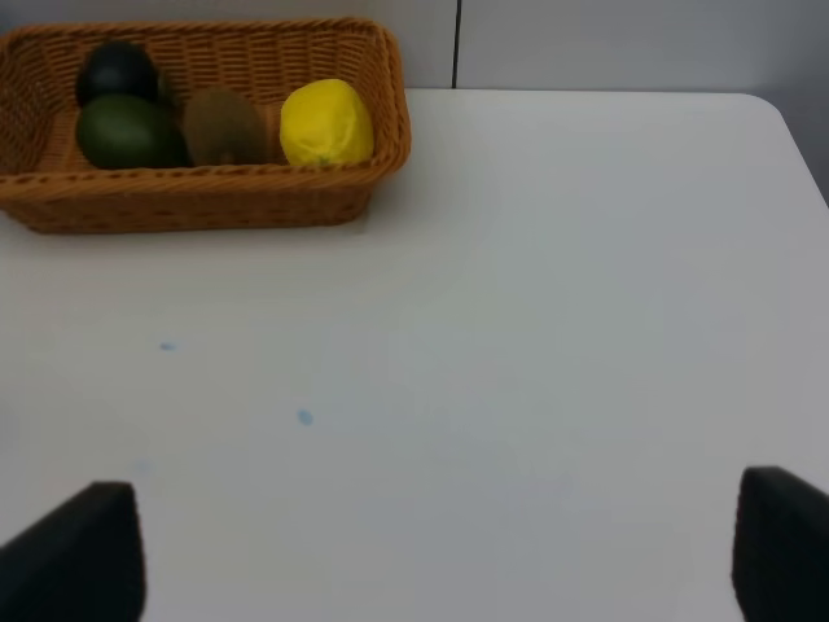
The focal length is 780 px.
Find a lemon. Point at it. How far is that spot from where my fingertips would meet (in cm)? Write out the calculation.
Where the fingertips would meet: pixel (443, 516), depth: about 12.0 cm
Lemon: pixel (327, 119), depth: about 46.4 cm
Forward = object depth - fingertip depth = 46.4 - 12.0 = 34.4 cm
Right of the fingertips: about -5.5 cm
Down from the fingertips: about -14.7 cm
Total distance = sqrt(forward^2 + right^2 + down^2) = sqrt(34.4^2 + (-5.5)^2 + (-14.7)^2) = 37.8 cm
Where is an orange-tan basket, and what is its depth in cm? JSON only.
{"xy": [53, 191], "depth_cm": 41.9}
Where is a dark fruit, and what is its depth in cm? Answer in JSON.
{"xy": [119, 68], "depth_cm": 49.8}
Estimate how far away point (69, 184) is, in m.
0.421
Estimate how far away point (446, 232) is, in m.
0.495
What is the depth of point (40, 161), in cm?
51.6
